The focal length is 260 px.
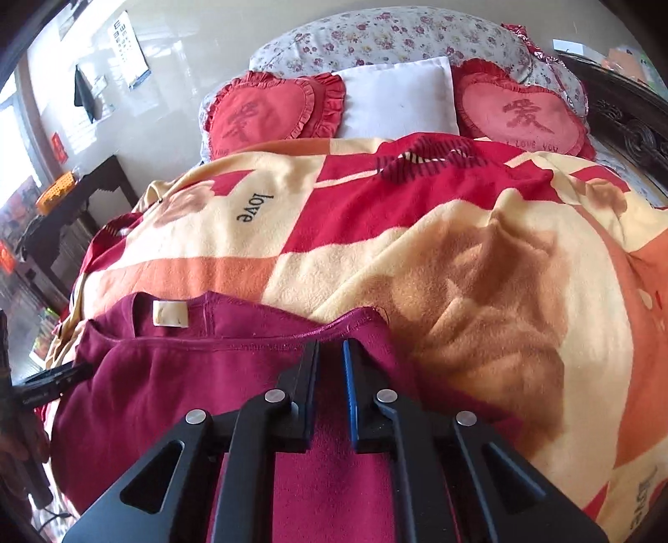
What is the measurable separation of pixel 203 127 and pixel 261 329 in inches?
33.25

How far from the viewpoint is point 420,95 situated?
44.4 centimetres

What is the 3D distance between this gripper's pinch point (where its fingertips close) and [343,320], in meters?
0.02

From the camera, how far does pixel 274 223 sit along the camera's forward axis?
23.4 centimetres

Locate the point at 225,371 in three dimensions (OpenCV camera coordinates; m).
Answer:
(-0.061, 0.051, 0.128)

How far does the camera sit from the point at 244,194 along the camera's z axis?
0.27 m

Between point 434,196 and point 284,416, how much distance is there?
0.632ft

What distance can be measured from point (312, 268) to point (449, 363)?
0.10 meters

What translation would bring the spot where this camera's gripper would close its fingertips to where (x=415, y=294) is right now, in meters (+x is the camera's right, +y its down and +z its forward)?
(0.041, -0.029, 0.001)

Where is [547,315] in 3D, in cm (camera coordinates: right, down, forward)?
(12.2, 2.0, 10.9)

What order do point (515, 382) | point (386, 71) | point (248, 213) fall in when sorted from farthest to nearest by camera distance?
point (386, 71), point (248, 213), point (515, 382)

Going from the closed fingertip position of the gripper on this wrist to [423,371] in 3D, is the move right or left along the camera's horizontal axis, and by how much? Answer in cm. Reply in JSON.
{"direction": "right", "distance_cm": 3.8}

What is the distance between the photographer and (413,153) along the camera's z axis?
253mm

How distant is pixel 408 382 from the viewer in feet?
0.30

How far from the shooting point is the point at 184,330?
0.525 feet

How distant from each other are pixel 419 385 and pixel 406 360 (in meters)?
0.01

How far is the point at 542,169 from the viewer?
206 millimetres

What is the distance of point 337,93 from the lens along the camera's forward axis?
470 millimetres

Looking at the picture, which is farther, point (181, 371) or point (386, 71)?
point (386, 71)

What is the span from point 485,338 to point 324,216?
0.16 m

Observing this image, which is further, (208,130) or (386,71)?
(208,130)

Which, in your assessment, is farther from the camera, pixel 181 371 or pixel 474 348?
pixel 181 371

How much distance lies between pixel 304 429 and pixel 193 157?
1.44m

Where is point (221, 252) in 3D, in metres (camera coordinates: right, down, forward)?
(-0.098, -0.025, 0.206)

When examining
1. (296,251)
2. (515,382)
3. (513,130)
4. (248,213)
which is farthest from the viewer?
(513,130)

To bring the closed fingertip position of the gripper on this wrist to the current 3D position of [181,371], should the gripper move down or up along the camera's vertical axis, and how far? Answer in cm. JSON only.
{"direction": "down", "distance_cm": 2.1}

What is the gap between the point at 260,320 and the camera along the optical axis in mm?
138
